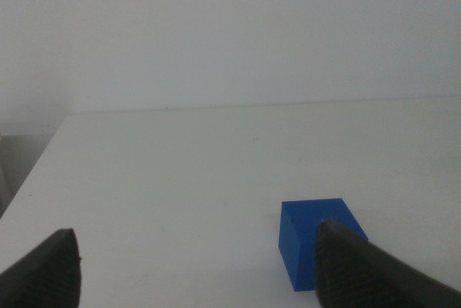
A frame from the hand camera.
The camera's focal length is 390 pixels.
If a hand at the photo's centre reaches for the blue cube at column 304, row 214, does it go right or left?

right

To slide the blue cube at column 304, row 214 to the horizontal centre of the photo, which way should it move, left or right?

left

